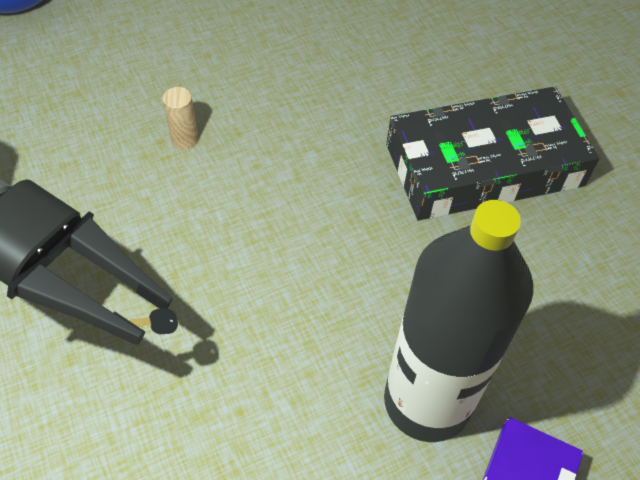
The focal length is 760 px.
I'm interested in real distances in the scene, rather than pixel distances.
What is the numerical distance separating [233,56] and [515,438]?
2.004 feet

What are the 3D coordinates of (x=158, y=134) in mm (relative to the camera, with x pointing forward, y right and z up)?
(940, -200, 131)

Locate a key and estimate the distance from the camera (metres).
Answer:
[159,321], 0.662 metres

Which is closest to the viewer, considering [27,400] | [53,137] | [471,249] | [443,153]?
[471,249]

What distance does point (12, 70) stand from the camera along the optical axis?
3.260ft

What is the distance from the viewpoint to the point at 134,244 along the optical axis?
849 mm

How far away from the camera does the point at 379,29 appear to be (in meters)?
1.059

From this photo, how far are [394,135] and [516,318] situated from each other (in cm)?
40.1

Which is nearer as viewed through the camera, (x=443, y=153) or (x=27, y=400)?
(x=27, y=400)

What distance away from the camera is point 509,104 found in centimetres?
91.2

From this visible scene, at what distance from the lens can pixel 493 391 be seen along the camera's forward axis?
0.763 meters

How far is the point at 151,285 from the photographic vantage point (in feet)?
2.212

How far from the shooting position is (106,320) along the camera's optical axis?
2.088 feet

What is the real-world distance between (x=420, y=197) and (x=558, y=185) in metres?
0.176

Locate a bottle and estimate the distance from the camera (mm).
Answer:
(457, 324), 539 mm

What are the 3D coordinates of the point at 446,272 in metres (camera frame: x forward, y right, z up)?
(0.533, 0.089, -0.023)

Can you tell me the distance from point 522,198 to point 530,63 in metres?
0.236

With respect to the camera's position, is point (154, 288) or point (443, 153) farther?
point (443, 153)

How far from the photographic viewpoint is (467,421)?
72.9cm
